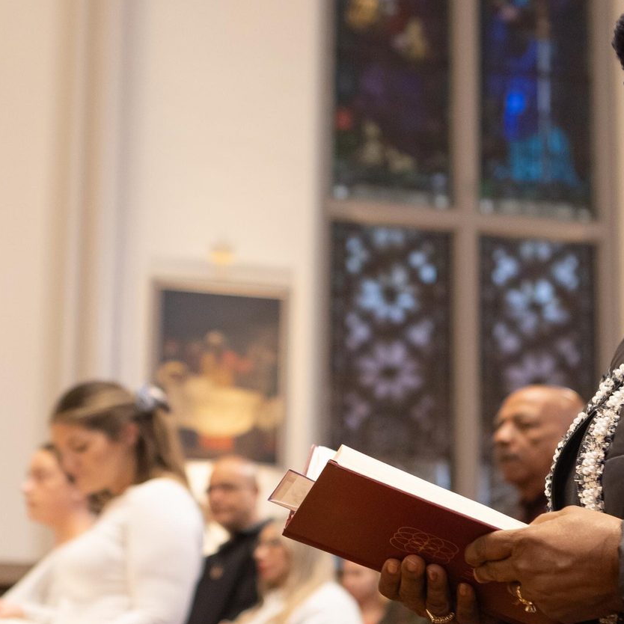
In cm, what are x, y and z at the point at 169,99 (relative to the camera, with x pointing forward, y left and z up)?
(864, 78, 117)

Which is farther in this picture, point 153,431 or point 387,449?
point 387,449

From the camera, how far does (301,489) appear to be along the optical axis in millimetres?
1752

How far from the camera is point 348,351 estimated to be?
8.98 meters

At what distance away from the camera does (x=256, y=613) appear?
477cm

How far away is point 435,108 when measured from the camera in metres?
9.45

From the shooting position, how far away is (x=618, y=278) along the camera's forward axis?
9.42 metres

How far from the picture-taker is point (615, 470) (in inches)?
66.1

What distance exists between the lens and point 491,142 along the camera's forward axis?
9501 mm

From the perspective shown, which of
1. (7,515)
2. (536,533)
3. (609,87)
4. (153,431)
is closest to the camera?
(536,533)

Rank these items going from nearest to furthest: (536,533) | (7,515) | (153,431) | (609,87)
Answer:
(536,533) → (153,431) → (7,515) → (609,87)

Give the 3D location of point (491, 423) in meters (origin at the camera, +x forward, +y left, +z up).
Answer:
(9.07, -1.04, -0.64)

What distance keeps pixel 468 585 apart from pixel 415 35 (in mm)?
8008

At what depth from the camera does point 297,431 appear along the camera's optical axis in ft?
27.5

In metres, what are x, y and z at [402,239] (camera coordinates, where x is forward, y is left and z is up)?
(9.23, -0.53, 0.42)

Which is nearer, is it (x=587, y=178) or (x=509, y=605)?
(x=509, y=605)

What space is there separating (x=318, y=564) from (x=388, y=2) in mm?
5662

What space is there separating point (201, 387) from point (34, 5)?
2.28 metres

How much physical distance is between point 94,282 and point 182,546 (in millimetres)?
4798

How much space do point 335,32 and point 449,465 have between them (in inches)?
104

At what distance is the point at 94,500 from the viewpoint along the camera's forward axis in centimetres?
401

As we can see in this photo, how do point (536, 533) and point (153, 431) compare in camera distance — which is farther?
point (153, 431)

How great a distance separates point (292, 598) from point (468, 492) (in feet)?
14.7
